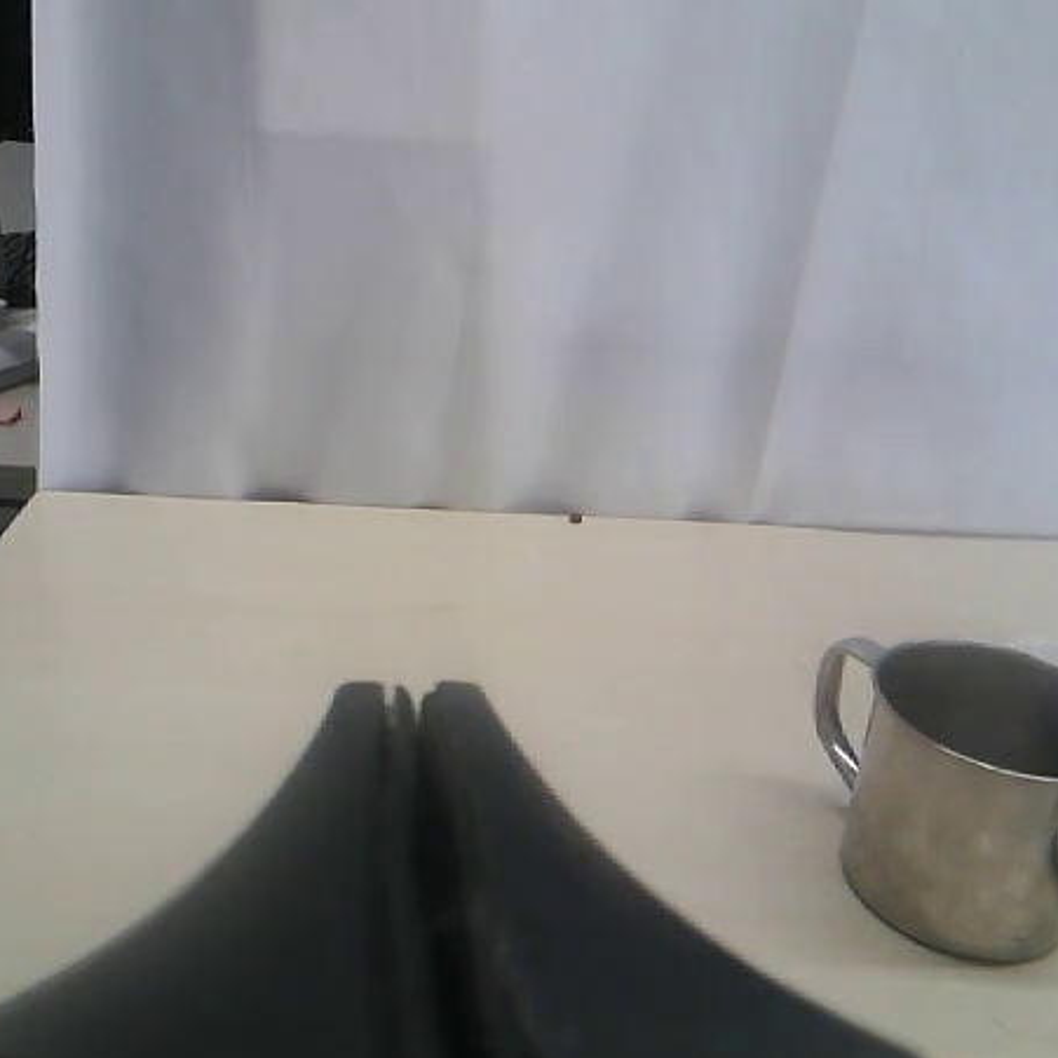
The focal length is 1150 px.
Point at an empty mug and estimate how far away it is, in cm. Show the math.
Location: (977, 801)
Endpoints: (898, 929), (1002, 647)
Size in the image = sqrt((1002 - 898)**2 + (929 - 647)**2) = 301 px
Real size ~ 10.5 cm
Distance from the camera = focal length * real size / size in the image = 1150 * 10.5 / 301 = 40.1 cm
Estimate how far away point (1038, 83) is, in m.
0.586
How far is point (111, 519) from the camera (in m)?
0.683
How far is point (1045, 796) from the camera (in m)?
0.359
